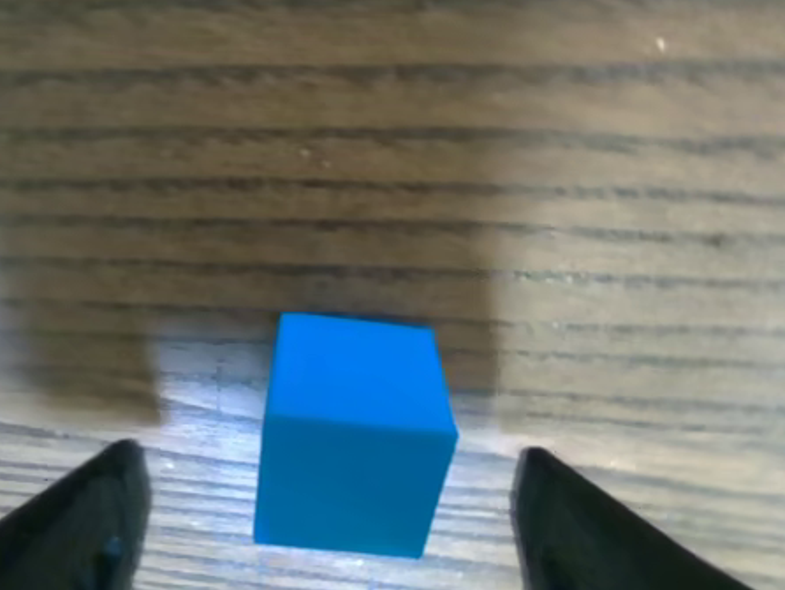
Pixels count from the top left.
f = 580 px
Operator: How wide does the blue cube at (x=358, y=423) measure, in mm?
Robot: It measures about 25 mm.
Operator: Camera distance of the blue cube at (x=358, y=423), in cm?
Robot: 7.5 cm from the camera.
